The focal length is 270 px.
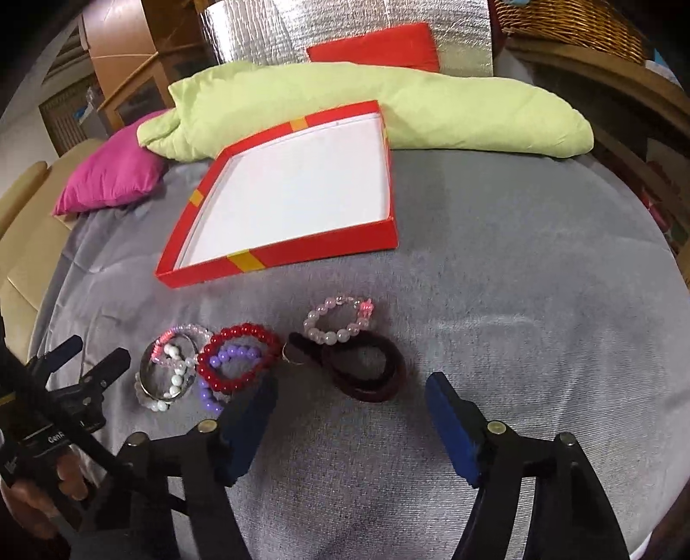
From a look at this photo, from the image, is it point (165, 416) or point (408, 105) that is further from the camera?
point (408, 105)

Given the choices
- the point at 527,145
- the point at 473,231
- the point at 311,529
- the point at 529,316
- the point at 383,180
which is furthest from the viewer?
the point at 527,145

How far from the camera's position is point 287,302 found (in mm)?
202

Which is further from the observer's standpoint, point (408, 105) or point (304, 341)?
point (408, 105)

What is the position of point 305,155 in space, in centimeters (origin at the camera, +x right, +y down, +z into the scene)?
(-5.9, -19.8, 31.1)

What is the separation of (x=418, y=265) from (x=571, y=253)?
156 millimetres

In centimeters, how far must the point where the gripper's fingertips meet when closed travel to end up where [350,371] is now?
3.1

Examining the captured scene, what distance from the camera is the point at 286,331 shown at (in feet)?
0.611

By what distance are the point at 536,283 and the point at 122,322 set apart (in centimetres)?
43.7

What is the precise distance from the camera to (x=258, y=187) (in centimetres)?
30.9

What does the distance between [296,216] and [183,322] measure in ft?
0.503

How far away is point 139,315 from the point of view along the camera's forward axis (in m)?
0.239

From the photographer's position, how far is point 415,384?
148 millimetres

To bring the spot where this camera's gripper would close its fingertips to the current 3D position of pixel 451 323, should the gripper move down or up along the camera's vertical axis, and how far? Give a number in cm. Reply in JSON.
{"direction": "up", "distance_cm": 2.4}

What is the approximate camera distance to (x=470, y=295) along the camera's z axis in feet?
0.575

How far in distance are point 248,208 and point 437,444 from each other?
30.8 cm

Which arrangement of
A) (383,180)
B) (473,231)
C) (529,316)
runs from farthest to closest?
1. (383,180)
2. (473,231)
3. (529,316)

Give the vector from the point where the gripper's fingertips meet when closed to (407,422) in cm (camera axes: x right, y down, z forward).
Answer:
(3.1, 3.1, 0.7)

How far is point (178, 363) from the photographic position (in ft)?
0.583

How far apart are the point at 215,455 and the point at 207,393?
4.62 inches

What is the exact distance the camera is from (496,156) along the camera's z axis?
0.294 meters

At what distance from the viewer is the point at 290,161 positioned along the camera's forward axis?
0.315 m

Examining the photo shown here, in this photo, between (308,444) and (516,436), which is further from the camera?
(308,444)

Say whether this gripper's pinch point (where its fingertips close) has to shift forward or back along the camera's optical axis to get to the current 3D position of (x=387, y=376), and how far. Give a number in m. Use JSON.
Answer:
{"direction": "forward", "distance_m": 0.021}

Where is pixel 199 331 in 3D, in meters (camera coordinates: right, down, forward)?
(-0.129, 0.023, 0.200)

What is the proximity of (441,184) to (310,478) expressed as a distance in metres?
0.297

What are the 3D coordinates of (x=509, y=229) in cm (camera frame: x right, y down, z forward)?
(14.9, -6.9, 20.8)
